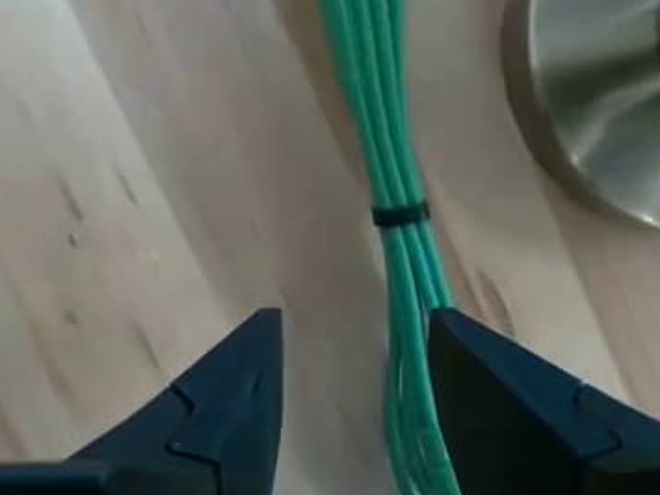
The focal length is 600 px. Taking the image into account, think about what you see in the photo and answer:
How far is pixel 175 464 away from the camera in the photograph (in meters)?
0.06

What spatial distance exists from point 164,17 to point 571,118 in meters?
0.10

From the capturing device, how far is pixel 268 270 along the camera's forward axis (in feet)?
0.51

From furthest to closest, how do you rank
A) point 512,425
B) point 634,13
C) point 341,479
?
point 341,479
point 634,13
point 512,425

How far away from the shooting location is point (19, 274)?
5.72 inches

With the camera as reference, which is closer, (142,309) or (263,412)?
(263,412)

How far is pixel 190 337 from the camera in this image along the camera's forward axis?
155 mm

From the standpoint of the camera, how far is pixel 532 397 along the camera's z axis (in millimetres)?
72

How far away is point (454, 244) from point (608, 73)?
2.19 inches

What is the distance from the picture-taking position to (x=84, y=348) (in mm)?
150

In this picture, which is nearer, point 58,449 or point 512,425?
point 512,425

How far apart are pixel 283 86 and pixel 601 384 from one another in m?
0.12

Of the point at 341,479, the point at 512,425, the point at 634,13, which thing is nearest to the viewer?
the point at 512,425

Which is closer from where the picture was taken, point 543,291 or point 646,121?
point 646,121

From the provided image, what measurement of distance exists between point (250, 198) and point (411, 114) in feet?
0.15

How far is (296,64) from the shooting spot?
14.9cm

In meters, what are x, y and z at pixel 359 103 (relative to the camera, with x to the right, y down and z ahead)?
(0.007, -0.034, 0.140)

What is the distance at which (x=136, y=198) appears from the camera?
0.484 feet

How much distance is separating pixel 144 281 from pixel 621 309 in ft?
0.43

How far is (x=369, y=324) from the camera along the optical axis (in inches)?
6.38

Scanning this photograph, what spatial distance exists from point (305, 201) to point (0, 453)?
101 mm

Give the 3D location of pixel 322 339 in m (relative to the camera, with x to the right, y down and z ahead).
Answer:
(-0.002, 0.024, 0.160)

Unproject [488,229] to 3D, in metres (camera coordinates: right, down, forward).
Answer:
(0.042, -0.005, 0.164)
